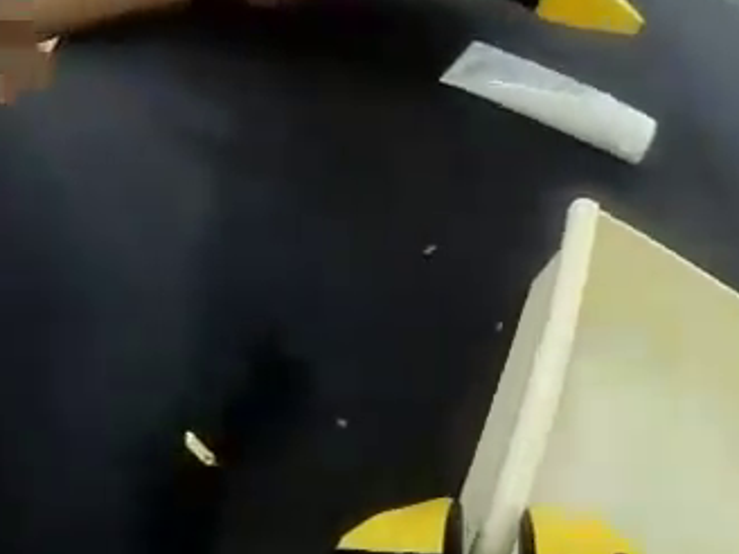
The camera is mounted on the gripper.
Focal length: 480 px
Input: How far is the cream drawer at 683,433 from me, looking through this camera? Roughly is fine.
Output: 151mm
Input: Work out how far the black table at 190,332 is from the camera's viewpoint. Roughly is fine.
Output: 176mm
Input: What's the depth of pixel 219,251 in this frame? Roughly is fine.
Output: 190mm
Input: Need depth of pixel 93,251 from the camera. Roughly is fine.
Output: 185mm
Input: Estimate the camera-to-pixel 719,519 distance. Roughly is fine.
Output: 137mm
